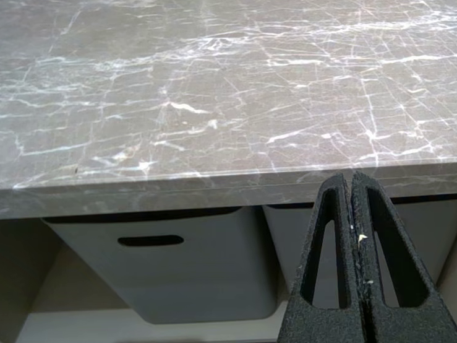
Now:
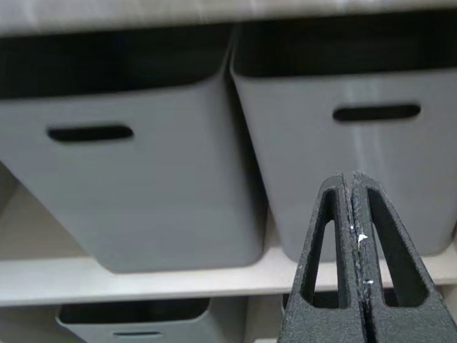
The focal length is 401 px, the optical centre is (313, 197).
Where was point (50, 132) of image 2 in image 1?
[119, 239]
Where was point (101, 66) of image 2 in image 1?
hidden
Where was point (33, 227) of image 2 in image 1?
[80, 281]
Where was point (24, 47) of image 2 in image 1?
hidden
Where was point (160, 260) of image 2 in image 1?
[192, 315]
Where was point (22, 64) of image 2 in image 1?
hidden
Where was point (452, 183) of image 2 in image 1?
[429, 264]
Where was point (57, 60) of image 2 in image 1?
hidden
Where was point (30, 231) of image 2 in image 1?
[78, 285]
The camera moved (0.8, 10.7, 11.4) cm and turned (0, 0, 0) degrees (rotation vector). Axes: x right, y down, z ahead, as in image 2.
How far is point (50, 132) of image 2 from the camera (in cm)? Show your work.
Match in image 1: (119, 239)
Lens distortion: small
With the camera's turn undone = (119, 239) rotated by (0, 0, 0) degrees = (119, 239)
Parallax in y = 239 - 132 = 107 px
Pixels from centre = 239 - 197 = 42 px
Depth = (focal length × move down - pixels from centre × move ahead) / parallax = (401 × 10.7 - 42 × 11.4) / 107 = (4290.7 - 478.8) / 107 = 3811.9 / 107 = 35.6 cm
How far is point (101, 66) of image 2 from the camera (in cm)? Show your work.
Match in image 1: hidden, so can't triangulate
Depth by eye ≈ 56.6 cm
